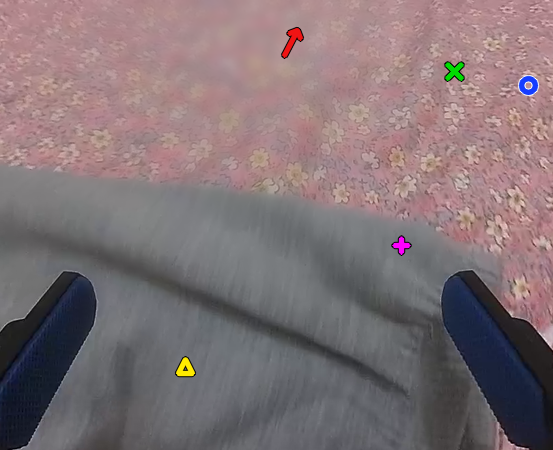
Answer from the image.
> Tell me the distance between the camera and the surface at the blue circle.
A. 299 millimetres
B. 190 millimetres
B
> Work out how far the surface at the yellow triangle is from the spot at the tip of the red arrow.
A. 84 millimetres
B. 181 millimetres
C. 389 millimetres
B
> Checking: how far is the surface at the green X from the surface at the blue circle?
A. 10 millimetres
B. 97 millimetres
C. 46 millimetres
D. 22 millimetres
C
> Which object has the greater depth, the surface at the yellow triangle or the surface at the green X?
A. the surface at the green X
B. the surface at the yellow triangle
A
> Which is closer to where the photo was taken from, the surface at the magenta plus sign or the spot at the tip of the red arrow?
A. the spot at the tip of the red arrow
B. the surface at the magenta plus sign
B
